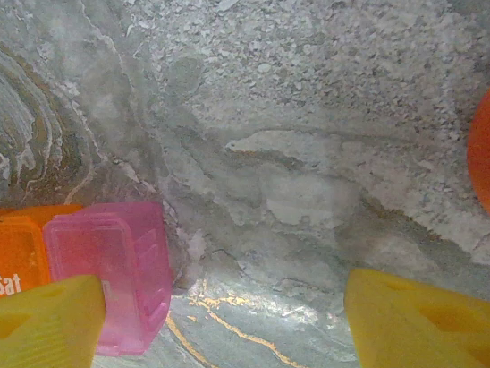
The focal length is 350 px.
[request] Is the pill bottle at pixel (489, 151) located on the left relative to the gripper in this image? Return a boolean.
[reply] False
